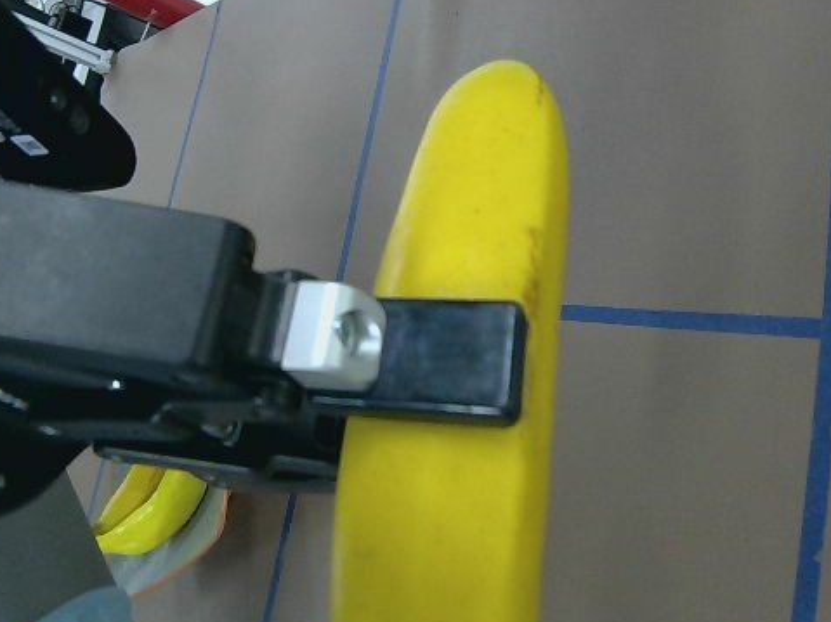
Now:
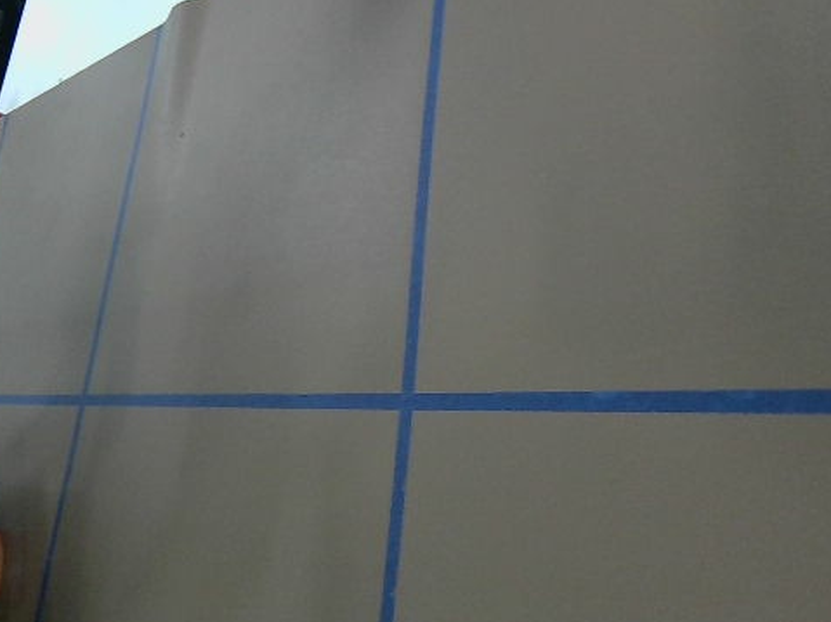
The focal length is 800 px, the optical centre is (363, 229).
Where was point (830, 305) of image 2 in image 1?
out of view
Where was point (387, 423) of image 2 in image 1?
[801, 353]
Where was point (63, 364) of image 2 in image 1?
[306, 261]
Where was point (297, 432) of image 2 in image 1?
[648, 354]
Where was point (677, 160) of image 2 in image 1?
out of view
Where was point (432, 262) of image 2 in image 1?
out of view
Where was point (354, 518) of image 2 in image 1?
[745, 463]
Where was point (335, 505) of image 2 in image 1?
[713, 444]
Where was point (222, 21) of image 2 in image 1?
out of view
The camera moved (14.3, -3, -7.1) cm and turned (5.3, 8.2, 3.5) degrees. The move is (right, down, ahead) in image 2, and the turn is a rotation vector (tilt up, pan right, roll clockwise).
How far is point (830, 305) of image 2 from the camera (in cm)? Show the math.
Match in image 1: out of view, so can't triangulate
Depth by eye: about 33.0 cm
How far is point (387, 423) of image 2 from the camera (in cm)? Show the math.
Match in image 1: (801, 353)
Lens distortion: small
With the camera's turn undone = (801, 353) rotated by (-5.3, -8.2, -3.5) degrees = (676, 397)
Disparity in x = 676 - 387 = 289 px
Pixels from centre = 676 - 363 = 313 px
Depth = (focal length * move right - pixels from centre * move ahead) / disparity = (800 * 14.3 - 313 * (-7.1)) / 289 = (11440 - (-2222.3)) / 289 = 13662.3 / 289 = 47.3 cm
